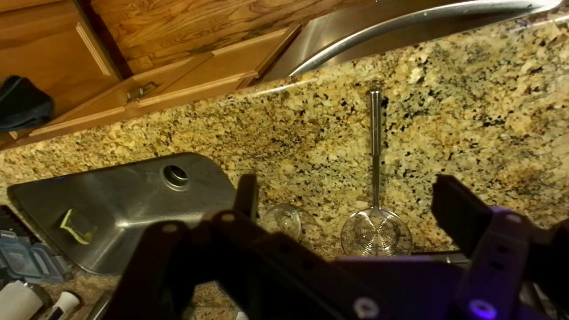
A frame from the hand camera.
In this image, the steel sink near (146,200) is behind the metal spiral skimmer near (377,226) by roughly 51.7 cm.
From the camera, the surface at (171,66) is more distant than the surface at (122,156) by 70.7 cm.
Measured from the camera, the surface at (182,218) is 118.1 cm away.
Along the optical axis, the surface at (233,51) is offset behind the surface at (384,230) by 58.1 cm.
